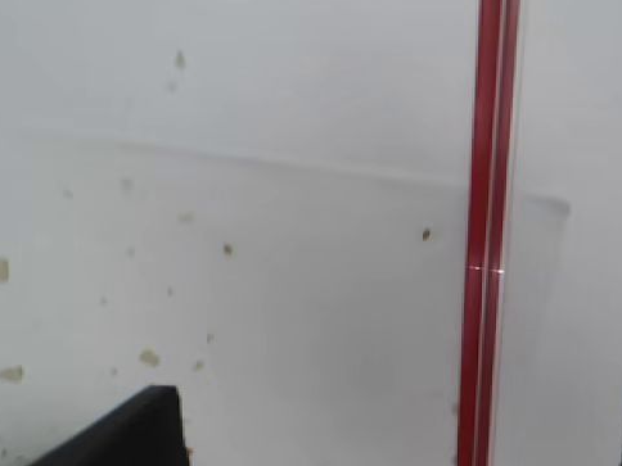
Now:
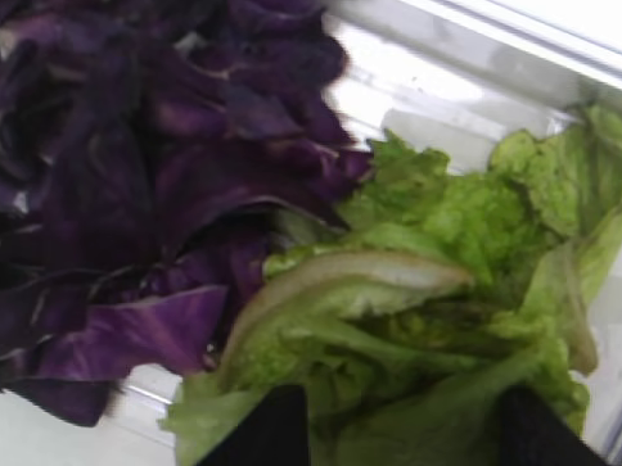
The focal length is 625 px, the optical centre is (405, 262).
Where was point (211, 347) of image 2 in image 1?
out of view
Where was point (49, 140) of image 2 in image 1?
out of view
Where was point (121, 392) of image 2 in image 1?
out of view
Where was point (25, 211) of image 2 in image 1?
out of view
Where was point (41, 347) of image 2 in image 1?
out of view
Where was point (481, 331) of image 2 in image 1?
out of view
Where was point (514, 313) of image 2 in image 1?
out of view
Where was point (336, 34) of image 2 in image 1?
out of view
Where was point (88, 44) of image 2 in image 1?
out of view
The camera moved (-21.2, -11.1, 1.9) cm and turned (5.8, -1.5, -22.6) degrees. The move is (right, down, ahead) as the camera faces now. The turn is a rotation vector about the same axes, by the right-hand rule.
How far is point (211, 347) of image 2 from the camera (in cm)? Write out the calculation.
Match in image 1: out of view, so can't triangulate
Depth by eye ≈ 14.4 cm
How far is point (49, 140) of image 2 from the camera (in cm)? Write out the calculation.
Match in image 1: out of view, so can't triangulate
Depth by eye ≈ 12.3 cm
